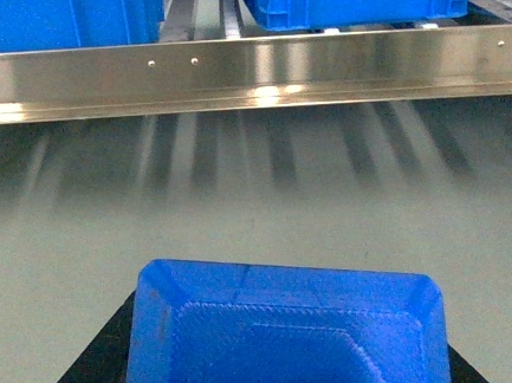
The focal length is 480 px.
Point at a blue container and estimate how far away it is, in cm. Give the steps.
Location: (256, 361)
Edges: (129, 358), (447, 358)
Size in pixels = 447 - 129 = 318 px
True size: about 4.4 cm
Distance = focal length * true size / size in pixels = 480 * 4.4 / 318 = 6.6 cm
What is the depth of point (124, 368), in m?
0.07
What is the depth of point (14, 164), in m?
1.06
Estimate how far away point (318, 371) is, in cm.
6.3
